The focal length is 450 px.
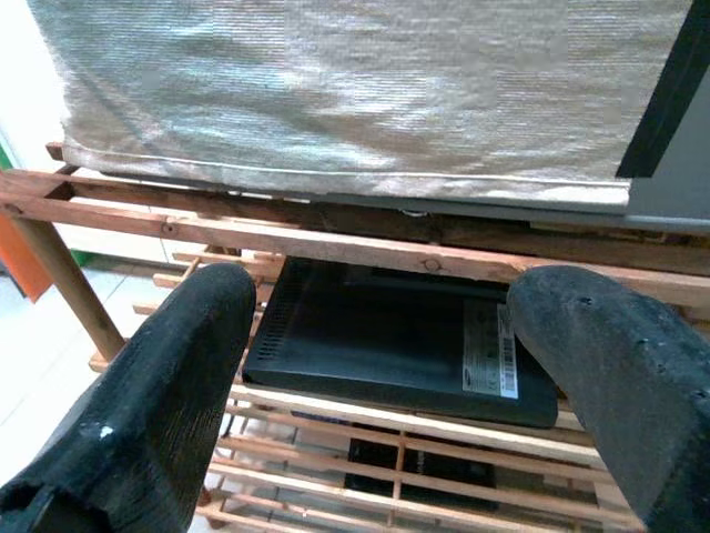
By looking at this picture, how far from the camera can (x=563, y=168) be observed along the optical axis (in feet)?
0.705

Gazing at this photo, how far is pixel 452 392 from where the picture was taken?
374 mm

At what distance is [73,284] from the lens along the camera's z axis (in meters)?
0.363

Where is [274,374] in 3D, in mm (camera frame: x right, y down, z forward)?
(-70, 106, 394)

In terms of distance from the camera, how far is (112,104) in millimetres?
247

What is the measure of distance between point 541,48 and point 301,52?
106 mm

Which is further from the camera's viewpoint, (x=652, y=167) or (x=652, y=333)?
(x=652, y=167)

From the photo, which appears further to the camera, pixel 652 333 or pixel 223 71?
pixel 223 71

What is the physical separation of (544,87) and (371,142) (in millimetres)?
84

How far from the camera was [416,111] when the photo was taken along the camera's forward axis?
21.3cm

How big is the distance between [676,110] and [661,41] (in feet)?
0.105

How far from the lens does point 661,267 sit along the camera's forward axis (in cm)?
25.5

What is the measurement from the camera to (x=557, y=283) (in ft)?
0.290

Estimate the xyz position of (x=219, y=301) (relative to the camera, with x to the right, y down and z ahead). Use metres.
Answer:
(-0.024, 0.008, 0.080)

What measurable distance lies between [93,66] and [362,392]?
1.016 ft

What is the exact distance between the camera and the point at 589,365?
0.251 feet

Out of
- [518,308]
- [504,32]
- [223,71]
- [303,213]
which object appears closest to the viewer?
[518,308]

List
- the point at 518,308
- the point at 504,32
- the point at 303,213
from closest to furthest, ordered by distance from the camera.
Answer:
the point at 518,308
the point at 504,32
the point at 303,213

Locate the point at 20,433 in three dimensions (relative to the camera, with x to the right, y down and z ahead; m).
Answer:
(-0.599, 0.323, 0.792)

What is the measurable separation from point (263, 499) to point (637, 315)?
30.35 inches

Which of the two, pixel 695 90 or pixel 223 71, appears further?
pixel 223 71

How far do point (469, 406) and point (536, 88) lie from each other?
27.4 cm

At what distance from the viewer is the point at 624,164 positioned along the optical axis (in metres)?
0.208
